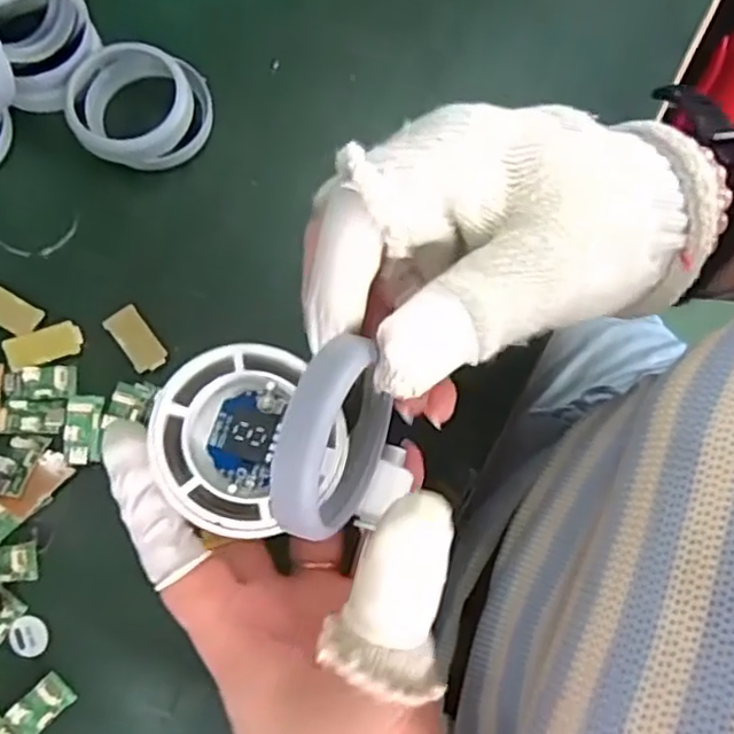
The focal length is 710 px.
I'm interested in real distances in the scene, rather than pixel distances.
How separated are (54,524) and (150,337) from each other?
0.305ft

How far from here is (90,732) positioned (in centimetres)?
29.2

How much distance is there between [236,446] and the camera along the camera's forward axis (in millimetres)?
209

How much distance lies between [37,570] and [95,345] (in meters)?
0.103

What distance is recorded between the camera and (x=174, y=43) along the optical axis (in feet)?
1.252

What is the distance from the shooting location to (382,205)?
0.644 ft

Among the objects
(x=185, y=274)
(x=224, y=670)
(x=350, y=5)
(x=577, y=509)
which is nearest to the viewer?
(x=224, y=670)

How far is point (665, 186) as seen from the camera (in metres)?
0.224

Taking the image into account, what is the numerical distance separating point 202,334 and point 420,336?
0.570ft

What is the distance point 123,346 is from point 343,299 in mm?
174

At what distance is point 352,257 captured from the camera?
7.83 inches

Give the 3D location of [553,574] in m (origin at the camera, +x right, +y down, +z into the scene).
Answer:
(0.082, 0.091, 0.301)

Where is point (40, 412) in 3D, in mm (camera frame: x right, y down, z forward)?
(-147, 21, 325)

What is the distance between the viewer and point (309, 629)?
0.718 ft

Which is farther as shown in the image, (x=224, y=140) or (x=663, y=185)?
(x=224, y=140)

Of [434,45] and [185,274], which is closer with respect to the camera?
[185,274]

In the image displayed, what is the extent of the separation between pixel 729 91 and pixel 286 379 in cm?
93.0

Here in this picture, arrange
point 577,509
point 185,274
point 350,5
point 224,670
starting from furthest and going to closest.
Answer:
1. point 350,5
2. point 185,274
3. point 577,509
4. point 224,670

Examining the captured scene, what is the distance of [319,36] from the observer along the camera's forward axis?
0.400 metres

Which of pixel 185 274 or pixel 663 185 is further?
pixel 185 274

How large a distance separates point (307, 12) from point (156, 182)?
13.3cm

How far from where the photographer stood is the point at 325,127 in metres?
0.382

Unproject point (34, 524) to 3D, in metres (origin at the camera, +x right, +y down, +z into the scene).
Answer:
(-0.143, 0.068, 0.307)
